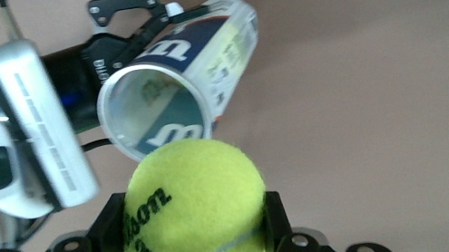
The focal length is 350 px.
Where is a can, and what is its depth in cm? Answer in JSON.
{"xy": [170, 96], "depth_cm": 27.9}
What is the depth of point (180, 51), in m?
0.222
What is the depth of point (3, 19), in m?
0.483
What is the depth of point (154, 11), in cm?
30.4
